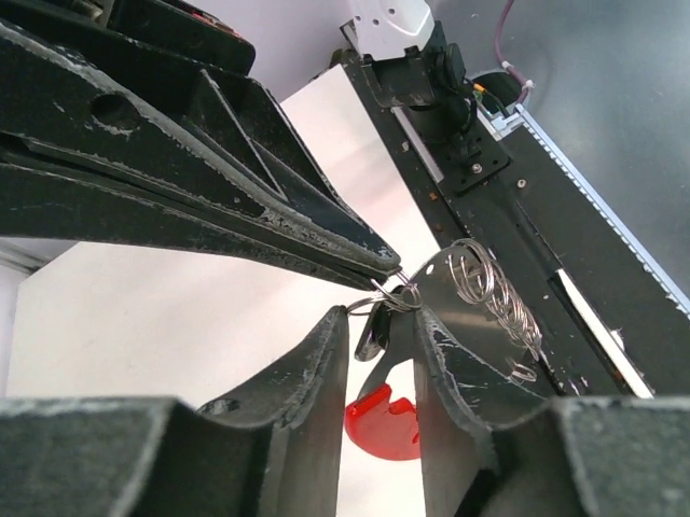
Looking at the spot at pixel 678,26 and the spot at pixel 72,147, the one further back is the spot at pixel 678,26.
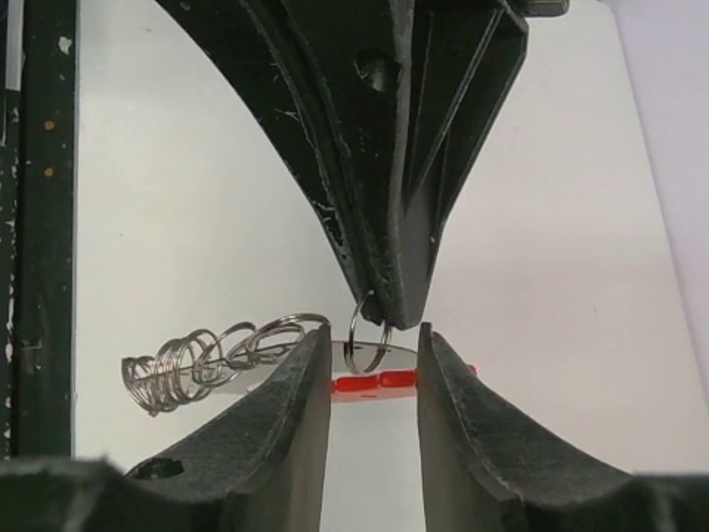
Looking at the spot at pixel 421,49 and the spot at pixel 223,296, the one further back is the spot at pixel 223,296.
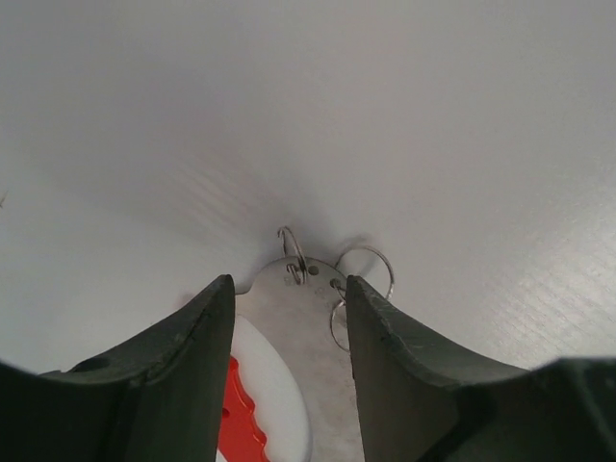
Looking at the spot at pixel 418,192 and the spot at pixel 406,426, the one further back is the spot at pixel 418,192.
